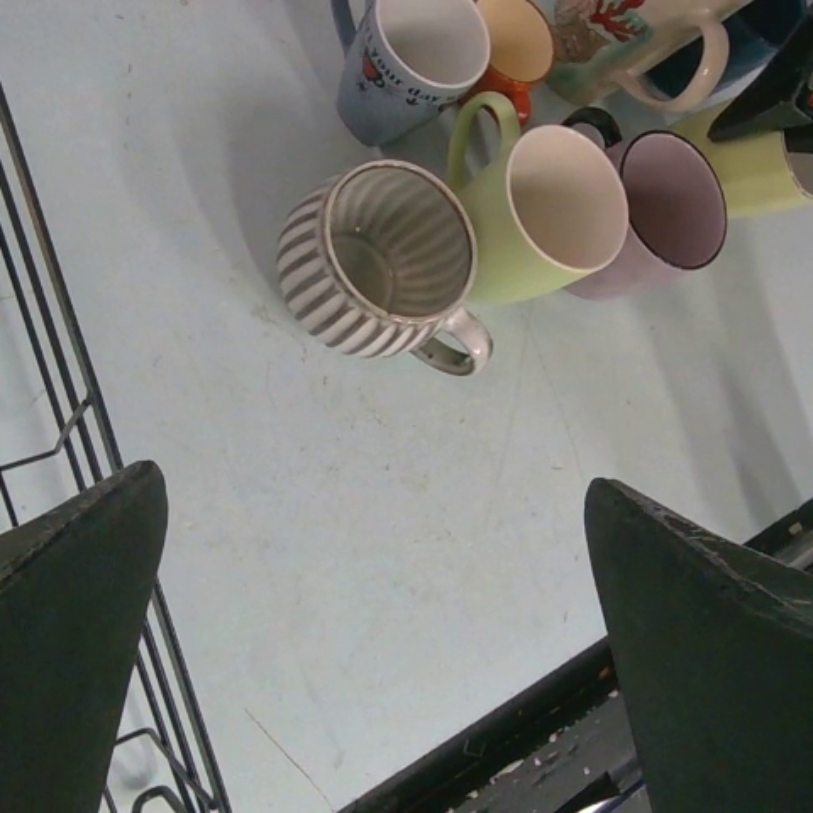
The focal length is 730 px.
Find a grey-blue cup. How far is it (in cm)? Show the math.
Pixel: (419, 43)
Edge pixels: (342, 72), (483, 72)
Size in the image = 483 - 342 = 141 px
Actual size ≈ 7.9 cm
Depth = focal length × actual size / size in the image = 730 × 7.9 / 141 = 40.9 cm
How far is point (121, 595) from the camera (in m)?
0.125
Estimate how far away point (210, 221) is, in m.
0.406
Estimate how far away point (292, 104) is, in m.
0.438
